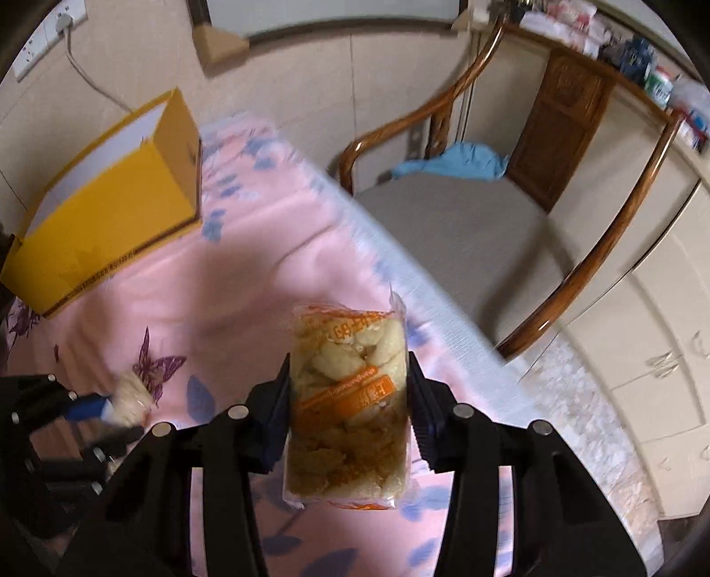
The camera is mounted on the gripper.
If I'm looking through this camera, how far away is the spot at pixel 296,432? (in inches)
3.4 inches or so.
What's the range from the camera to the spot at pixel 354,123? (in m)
Somewhere near 0.623 metres.
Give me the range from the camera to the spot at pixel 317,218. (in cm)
The spot at pixel 317,218 sits about 22.9 centimetres away.
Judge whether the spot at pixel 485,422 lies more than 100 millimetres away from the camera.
Nope.
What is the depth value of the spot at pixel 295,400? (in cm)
Its depth is about 9.1 centimetres.
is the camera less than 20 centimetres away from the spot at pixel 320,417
Yep.
